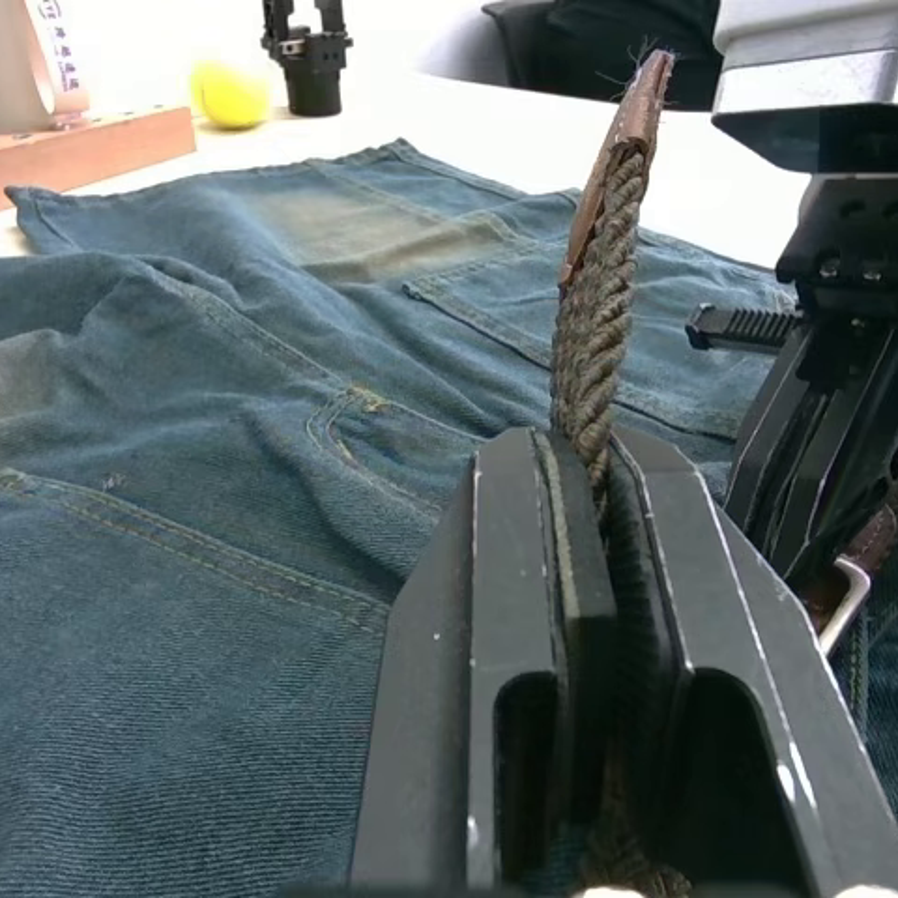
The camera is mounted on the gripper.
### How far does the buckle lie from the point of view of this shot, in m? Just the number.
0.176

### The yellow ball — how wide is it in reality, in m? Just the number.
0.063

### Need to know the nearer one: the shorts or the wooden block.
shorts

